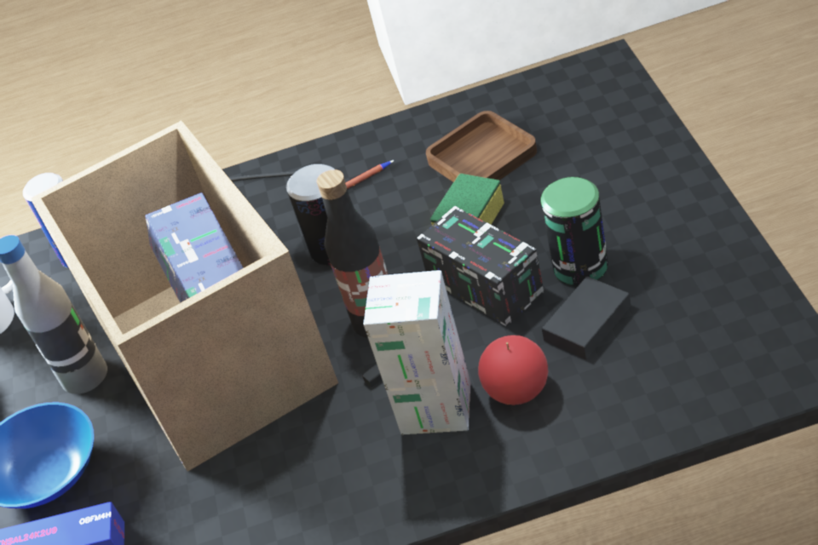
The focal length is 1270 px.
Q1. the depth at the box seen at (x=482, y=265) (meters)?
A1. The estimated depth of the box seen at (x=482, y=265) from the camera is 1.47 m.

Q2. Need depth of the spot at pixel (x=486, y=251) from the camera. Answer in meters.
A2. The range from the camera to the spot at pixel (x=486, y=251) is 1.48 m.

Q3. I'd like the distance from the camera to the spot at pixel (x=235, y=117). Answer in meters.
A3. The spot at pixel (x=235, y=117) lies at roughly 3.04 m from the camera.

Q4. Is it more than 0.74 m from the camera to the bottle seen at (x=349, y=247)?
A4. yes

